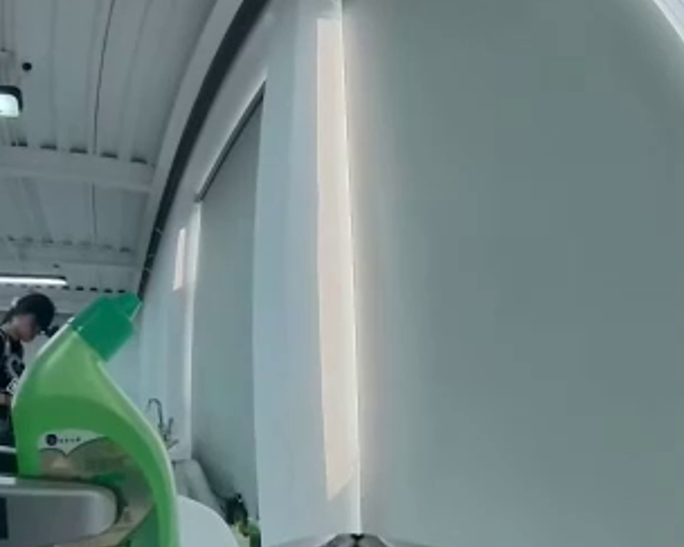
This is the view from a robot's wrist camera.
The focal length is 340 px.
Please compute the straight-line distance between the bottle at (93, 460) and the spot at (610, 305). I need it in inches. 20.5 inches
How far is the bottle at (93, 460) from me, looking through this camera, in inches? 5.0 inches
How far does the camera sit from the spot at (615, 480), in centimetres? 28.9 centimetres
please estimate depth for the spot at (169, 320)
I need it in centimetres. 219.6 centimetres
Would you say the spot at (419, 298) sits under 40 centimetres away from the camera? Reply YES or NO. NO
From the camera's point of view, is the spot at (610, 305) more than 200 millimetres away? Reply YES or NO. YES
